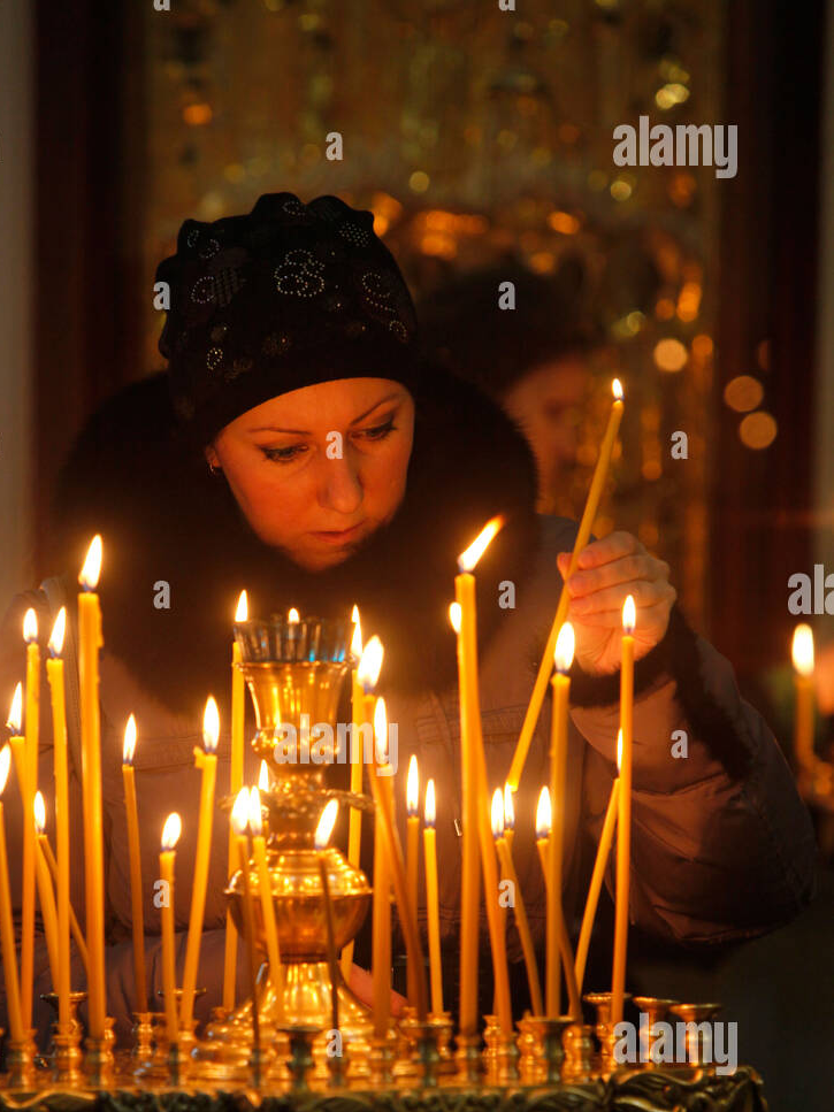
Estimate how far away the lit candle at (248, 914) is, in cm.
319.6
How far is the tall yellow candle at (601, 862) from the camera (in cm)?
331.9
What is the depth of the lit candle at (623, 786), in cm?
326.2
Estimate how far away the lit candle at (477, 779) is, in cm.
319.3
